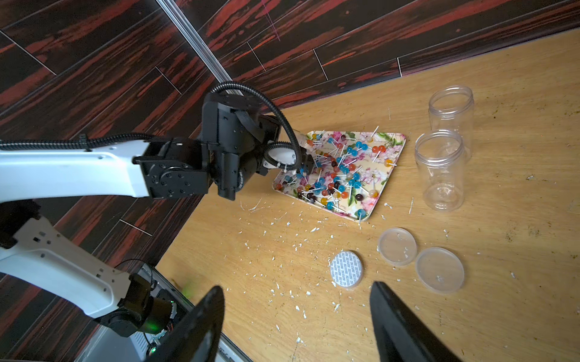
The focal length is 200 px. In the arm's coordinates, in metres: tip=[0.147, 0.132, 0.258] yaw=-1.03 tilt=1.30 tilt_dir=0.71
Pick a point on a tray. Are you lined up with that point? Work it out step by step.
Tray: pixel (396, 147)
Going straight down, the gripper lands at: (399, 360)
Gap right in the picture ≈ 0.106 m
Gap up in the picture ≈ 0.326 m
Picture right, in the arm's axes = (cos(yaw), sin(yaw)) = (cos(-1.03), sin(-1.03)) = (0.515, -0.857)
Picture up, in the arm's axes = (-sin(yaw), cos(yaw)) = (0.857, 0.515)
Move = gap right × picture right + gap up × picture up = 0.106 × (0.515, -0.857) + 0.326 × (0.857, 0.515) = (0.334, 0.077) m
Target = tip + move = (0.147, 0.132) + (0.334, 0.077) = (0.481, 0.209) m
Length of the move = √(0.334² + 0.077²) = 0.343 m
Lined up (within 0.02 m)? 0.343 ≥ 0.02, so no
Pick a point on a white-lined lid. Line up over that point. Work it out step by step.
White-lined lid: pixel (346, 269)
Going straight down, the gripper lands at: (399, 360)
Gap right in the picture ≈ -0.043 m
Gap up in the picture ≈ 0.109 m
Picture right, in the arm's axes = (cos(yaw), sin(yaw)) = (cos(-1.03), sin(-1.03)) = (0.515, -0.857)
Picture up, in the arm's axes = (-sin(yaw), cos(yaw)) = (0.857, 0.515)
Move = gap right × picture right + gap up × picture up = -0.043 × (0.515, -0.857) + 0.109 × (0.857, 0.515) = (0.071, 0.093) m
Target = tip + move = (0.147, 0.132) + (0.071, 0.093) = (0.218, 0.225) m
Length of the move = √(0.071² + 0.093²) = 0.117 m
Lined up to begin with (within 0.02 m)? 0.117 ≥ 0.02, so no
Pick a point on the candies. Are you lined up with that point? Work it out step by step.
Candies: pixel (339, 176)
Going straight down, the gripper lands at: (399, 360)
Gap right in the picture ≈ -0.025 m
Gap up in the picture ≈ 0.309 m
Picture right, in the arm's axes = (cos(yaw), sin(yaw)) = (cos(-1.03), sin(-1.03)) = (0.515, -0.857)
Picture up, in the arm's axes = (-sin(yaw), cos(yaw)) = (0.857, 0.515)
Move = gap right × picture right + gap up × picture up = -0.025 × (0.515, -0.857) + 0.309 × (0.857, 0.515) = (0.252, 0.181) m
Target = tip + move = (0.147, 0.132) + (0.252, 0.181) = (0.399, 0.313) m
Length of the move = √(0.252² + 0.181²) = 0.310 m
Lined up (within 0.02 m)? 0.310 ≥ 0.02, so no
